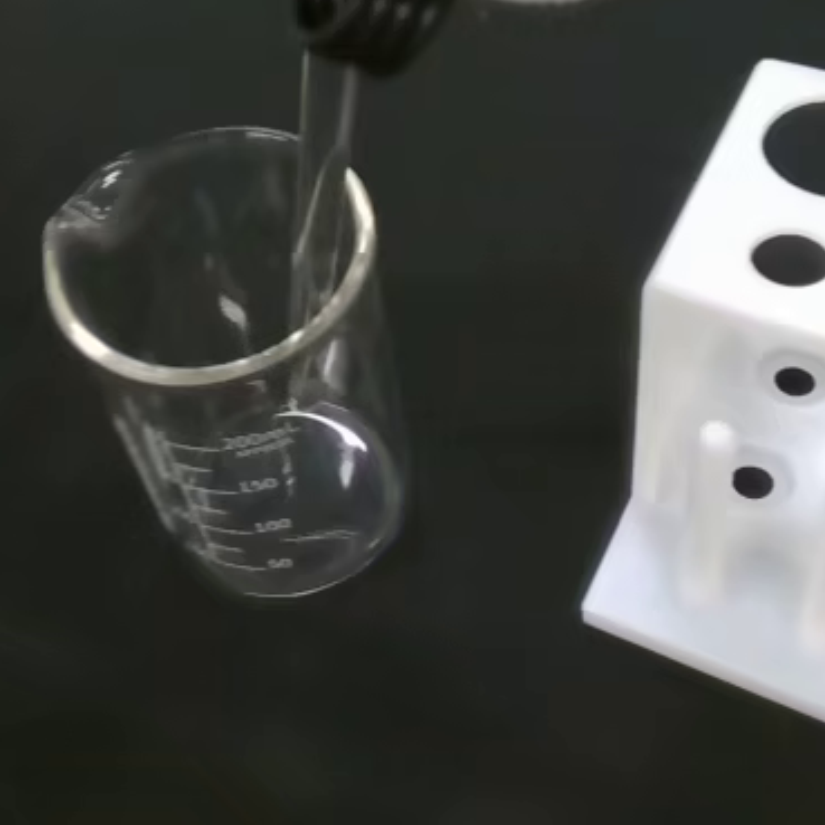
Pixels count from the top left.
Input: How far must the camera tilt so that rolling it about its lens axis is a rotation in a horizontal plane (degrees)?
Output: 35
